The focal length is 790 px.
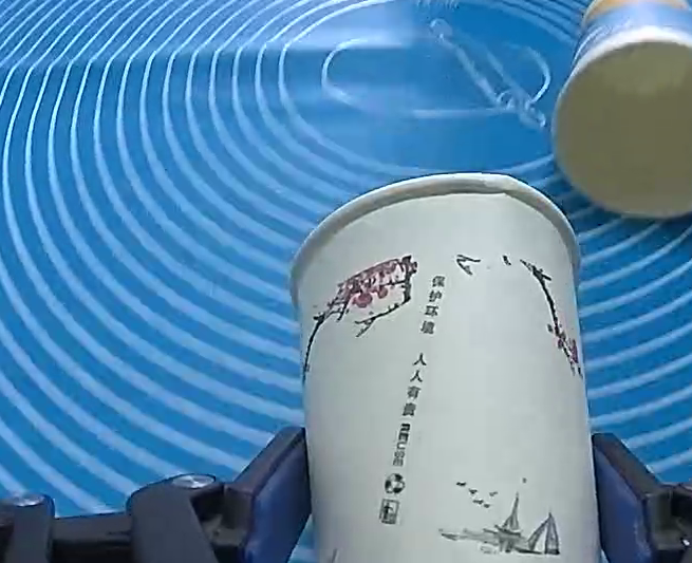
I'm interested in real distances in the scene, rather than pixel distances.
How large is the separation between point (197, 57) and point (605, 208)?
0.617 ft

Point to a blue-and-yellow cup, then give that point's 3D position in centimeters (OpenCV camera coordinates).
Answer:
(649, 109), at (9.9, -5.7, 24.1)

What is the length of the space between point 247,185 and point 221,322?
6.2 cm

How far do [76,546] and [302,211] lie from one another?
0.188 metres

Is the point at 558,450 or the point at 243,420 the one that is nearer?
the point at 558,450

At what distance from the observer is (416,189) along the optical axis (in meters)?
0.148

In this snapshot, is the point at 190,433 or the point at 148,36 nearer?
the point at 190,433

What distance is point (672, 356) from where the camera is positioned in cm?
22.9

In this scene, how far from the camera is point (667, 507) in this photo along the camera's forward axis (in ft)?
0.339

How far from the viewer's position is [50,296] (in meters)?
0.250

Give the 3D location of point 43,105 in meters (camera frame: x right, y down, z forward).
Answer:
(-0.133, -0.074, 0.319)

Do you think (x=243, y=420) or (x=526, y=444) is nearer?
(x=526, y=444)

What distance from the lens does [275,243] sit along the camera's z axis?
0.864ft

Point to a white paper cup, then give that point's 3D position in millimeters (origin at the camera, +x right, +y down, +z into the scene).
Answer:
[443,405], at (16, 20, 127)

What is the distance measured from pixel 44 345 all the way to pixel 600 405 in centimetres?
17.1

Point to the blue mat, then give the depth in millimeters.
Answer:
[31,162], 295 millimeters

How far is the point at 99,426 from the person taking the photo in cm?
21.8

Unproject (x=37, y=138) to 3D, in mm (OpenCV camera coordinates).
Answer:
(-128, -57, 303)

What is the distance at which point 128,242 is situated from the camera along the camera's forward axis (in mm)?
265

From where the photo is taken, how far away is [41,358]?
0.233 metres
